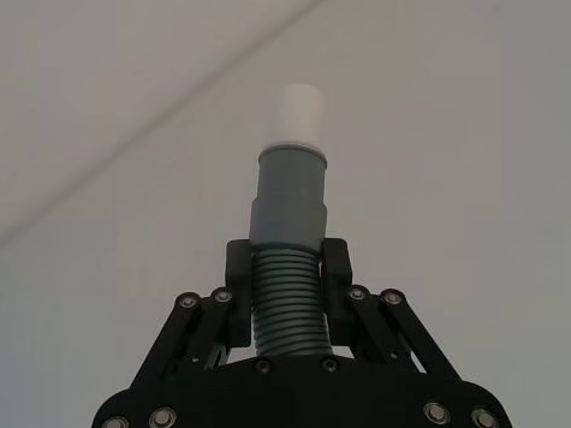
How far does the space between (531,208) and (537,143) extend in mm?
50

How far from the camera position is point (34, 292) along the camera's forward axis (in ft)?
1.18

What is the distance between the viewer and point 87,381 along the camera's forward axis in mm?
302

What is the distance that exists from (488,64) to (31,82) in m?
0.34

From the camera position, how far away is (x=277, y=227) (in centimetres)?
16.3

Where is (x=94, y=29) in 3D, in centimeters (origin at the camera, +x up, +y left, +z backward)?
(14.2, 14.7, -35.4)

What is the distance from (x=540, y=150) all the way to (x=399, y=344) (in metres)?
0.22

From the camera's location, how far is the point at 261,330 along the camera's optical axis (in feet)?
0.50

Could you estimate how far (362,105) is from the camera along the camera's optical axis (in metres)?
0.37

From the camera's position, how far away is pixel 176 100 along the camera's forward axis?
434mm

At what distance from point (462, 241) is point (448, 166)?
58 mm

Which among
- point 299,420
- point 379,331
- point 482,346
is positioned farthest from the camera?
point 482,346

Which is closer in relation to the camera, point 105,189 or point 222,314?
point 222,314

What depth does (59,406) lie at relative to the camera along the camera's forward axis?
0.975ft

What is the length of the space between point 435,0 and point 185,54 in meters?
0.23

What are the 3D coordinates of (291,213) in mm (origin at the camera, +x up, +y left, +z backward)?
(0, -2, -165)

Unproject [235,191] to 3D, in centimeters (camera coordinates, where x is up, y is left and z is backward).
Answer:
(1.7, 3.9, -35.8)

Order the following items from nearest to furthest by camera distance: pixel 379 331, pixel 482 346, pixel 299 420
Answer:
pixel 299 420 < pixel 379 331 < pixel 482 346

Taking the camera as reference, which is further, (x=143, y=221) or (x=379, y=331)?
(x=143, y=221)

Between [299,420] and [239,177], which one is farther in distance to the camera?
[239,177]

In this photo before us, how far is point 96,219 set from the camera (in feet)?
1.27

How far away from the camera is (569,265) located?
25.7 centimetres

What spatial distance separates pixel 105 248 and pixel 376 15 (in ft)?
1.03
